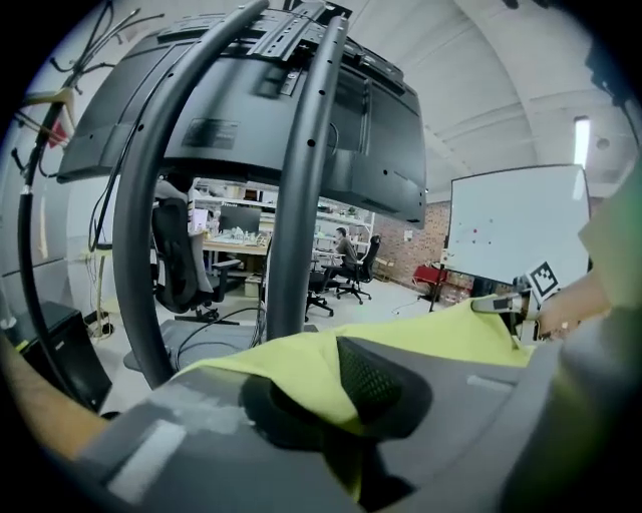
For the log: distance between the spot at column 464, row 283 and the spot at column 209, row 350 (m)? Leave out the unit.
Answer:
3.54
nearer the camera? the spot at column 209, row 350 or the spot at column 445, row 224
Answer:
spot at column 209, row 350
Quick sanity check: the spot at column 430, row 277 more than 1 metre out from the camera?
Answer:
Yep.
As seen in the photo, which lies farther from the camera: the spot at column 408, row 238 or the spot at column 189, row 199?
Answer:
spot at column 408, row 238
